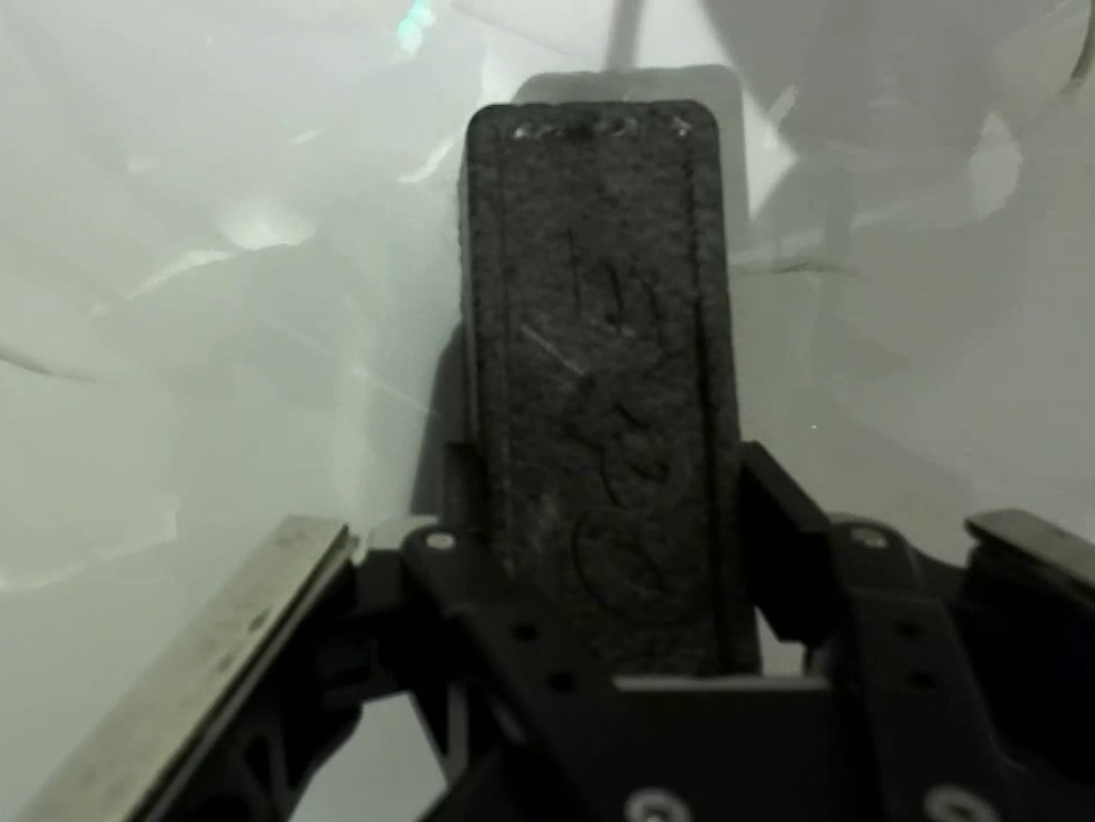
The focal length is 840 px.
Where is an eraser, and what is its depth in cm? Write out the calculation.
Position in the image: (605, 344)
Opposite edges: (467, 400), (735, 380)
Size in the image = sqrt((735 - 467)^2 + (400 - 380)^2) = 269 px
Physical size ≈ 5.2 cm
Distance from the camera = focal length * physical size / size in the image = 840 * 5.2 / 269 = 16.2 cm
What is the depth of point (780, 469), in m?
0.151
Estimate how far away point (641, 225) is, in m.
0.169
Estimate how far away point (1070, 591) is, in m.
0.111
